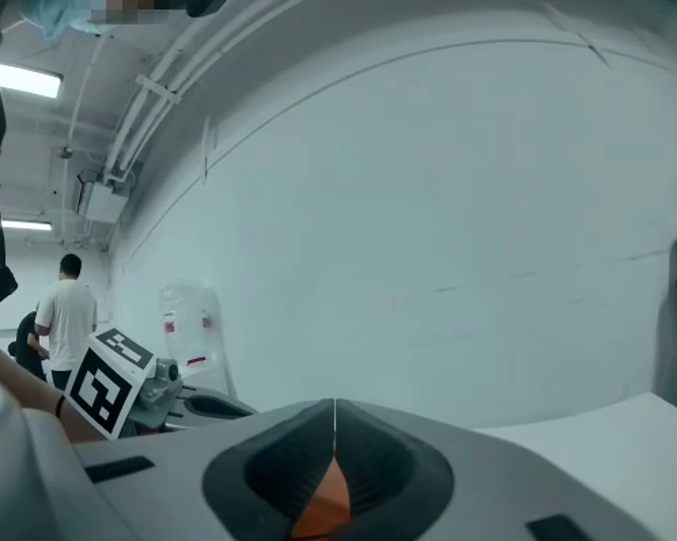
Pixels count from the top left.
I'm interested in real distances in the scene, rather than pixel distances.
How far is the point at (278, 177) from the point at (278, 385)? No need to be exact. Straight line: 96 cm.
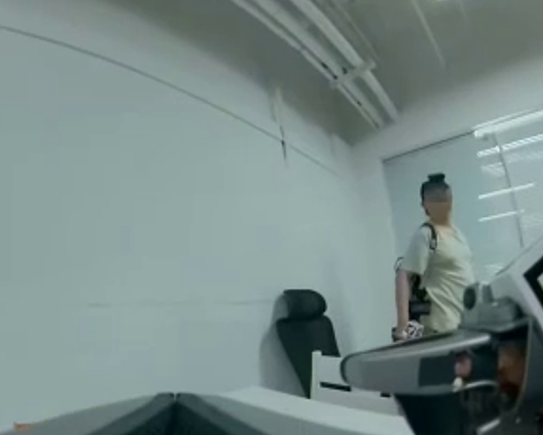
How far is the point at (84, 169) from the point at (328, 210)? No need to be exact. Straight line: 184 cm.
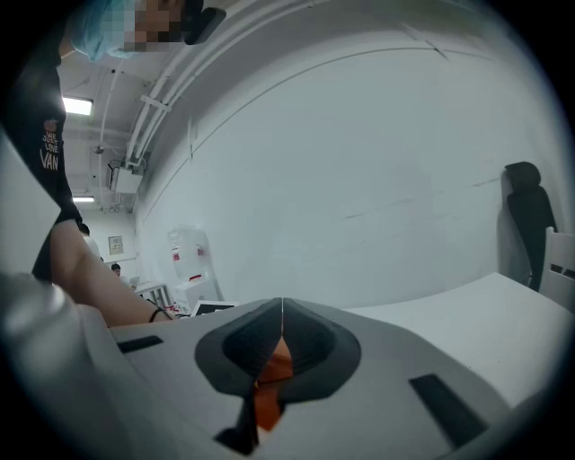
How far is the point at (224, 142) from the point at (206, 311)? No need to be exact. Straight line: 119 cm.
